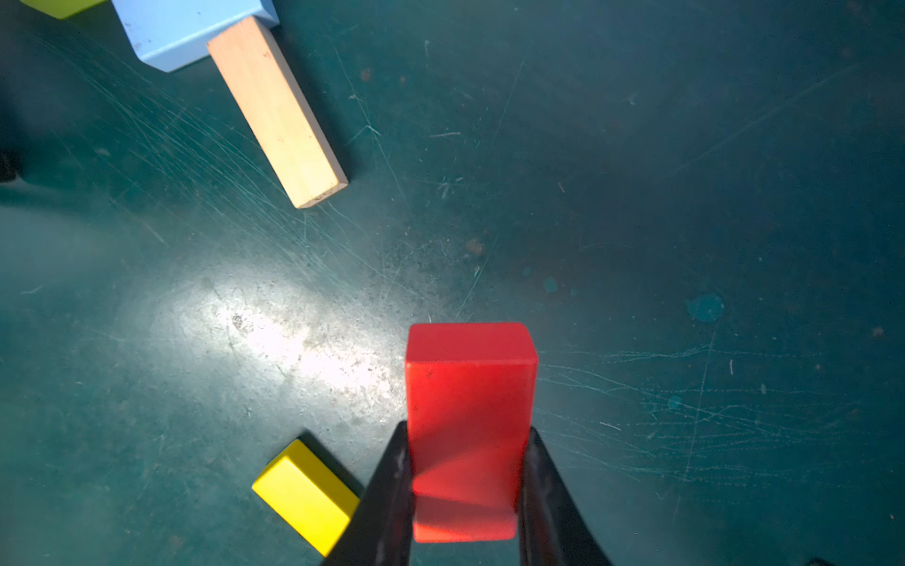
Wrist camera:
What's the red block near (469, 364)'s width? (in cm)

Best guess: 2.9 cm.

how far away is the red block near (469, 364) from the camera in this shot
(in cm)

Roughly 7.1 cm.

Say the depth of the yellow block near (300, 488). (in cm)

Roughly 17.6 cm.

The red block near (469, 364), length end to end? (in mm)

Somewhere around 59 mm.

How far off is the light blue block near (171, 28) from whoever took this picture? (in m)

Roughly 0.137 m from the viewpoint.

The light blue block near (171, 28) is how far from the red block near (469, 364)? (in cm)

roughly 18.4 cm

